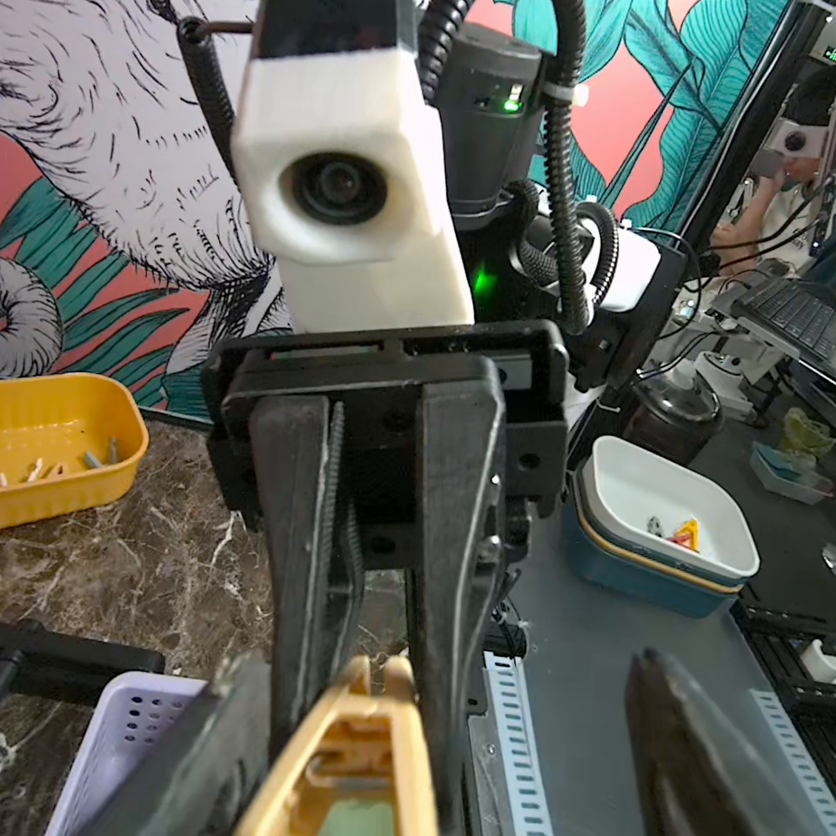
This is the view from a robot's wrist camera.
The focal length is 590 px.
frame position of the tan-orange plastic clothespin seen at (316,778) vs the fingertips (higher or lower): Lower.
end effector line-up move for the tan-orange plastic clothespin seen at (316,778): 19 millimetres left and 10 millimetres down.
